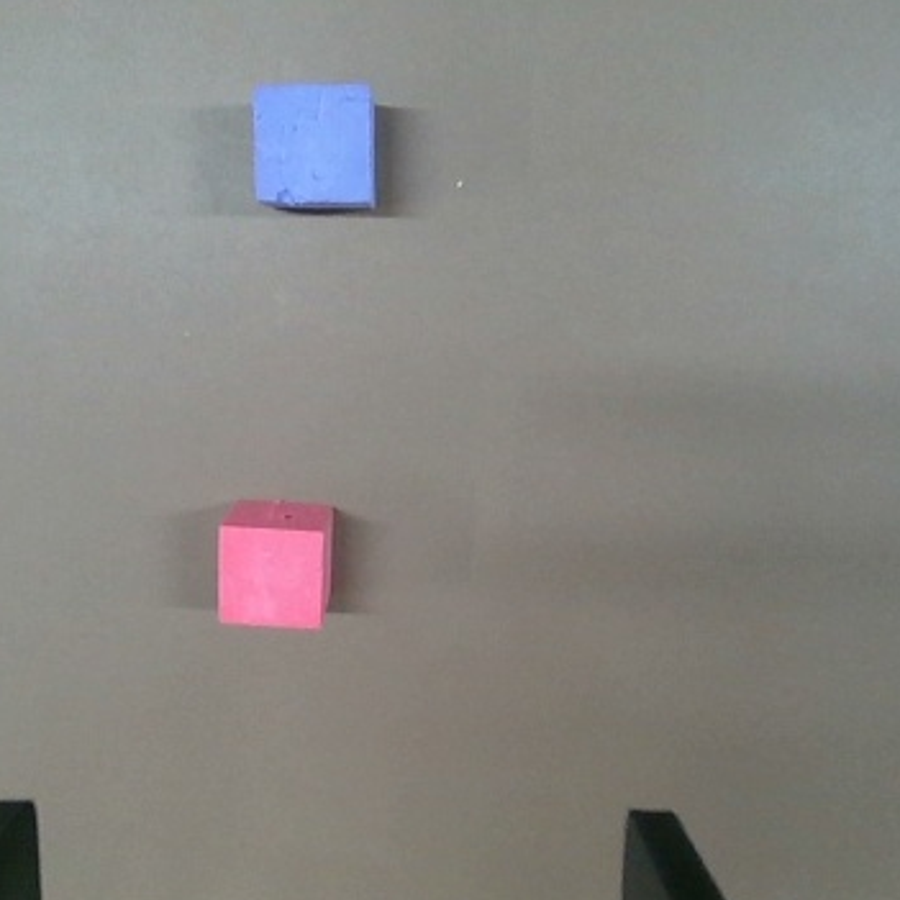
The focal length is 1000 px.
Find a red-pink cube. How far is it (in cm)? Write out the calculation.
Pixel: (270, 542)
Edge pixels: (270, 624), (278, 501)
Size in the image = sqrt((278 - 270)**2 + (624 - 501)**2) = 123 px
Actual size ~ 7.4 cm
Distance from the camera = focal length * actual size / size in the image = 1000 * 7.4 / 123 = 60.2 cm
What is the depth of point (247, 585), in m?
0.57
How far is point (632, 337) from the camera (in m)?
0.59
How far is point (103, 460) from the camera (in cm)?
61.6
